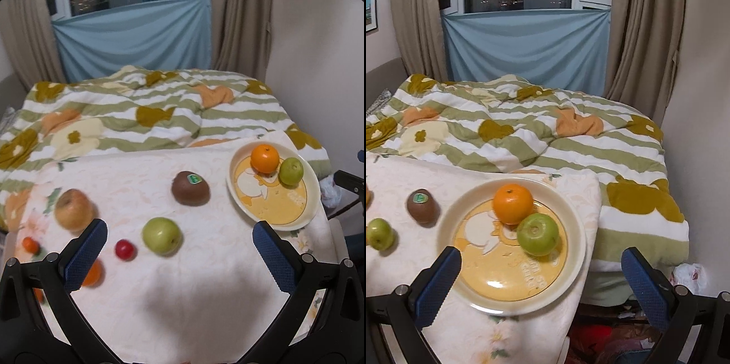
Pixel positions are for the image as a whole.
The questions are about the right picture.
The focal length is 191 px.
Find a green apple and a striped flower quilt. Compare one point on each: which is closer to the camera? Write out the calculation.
Green apple: pixel (538, 234), depth: about 21.5 cm
Striped flower quilt: pixel (524, 132), depth: about 65.6 cm
Compare the depths: 21.5 < 65.6
Answer: green apple
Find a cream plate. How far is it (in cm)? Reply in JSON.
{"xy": [506, 282], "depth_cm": 22.0}
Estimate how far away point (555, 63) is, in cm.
115.0
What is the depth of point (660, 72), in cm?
83.1
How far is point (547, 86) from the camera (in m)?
1.310
